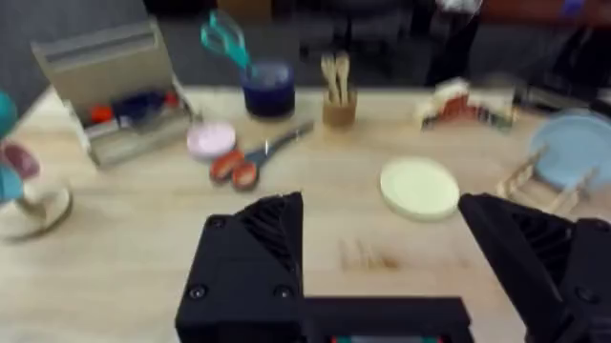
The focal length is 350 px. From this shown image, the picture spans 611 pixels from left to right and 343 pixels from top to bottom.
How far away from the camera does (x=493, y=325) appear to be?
388 mm

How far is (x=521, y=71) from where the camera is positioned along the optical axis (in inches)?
97.76

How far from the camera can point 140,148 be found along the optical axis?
56.8 cm

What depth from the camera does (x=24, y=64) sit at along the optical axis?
2387 mm

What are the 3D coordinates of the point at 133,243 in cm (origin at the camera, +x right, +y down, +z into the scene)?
(-22.1, 8.9, 45.4)

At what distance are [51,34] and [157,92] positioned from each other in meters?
2.914

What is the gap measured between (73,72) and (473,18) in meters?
1.335

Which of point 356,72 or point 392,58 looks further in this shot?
point 392,58

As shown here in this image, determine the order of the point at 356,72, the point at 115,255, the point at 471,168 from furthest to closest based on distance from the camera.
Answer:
the point at 356,72
the point at 471,168
the point at 115,255

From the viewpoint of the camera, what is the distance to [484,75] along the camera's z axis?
2443 millimetres

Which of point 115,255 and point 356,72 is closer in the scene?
point 115,255

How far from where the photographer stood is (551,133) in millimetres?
502

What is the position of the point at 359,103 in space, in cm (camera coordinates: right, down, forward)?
(11.1, -14.1, 68.1)

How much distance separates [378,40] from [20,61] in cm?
260.1

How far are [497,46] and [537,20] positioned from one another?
5.480ft

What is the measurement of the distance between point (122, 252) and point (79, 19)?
3.337m

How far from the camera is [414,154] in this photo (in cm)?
58.1

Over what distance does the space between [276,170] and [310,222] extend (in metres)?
0.115

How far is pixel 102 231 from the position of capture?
466 millimetres

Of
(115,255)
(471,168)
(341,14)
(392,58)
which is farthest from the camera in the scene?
(392,58)

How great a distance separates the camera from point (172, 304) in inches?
15.75

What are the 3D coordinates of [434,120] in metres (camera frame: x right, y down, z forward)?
(0.242, -0.100, 0.636)
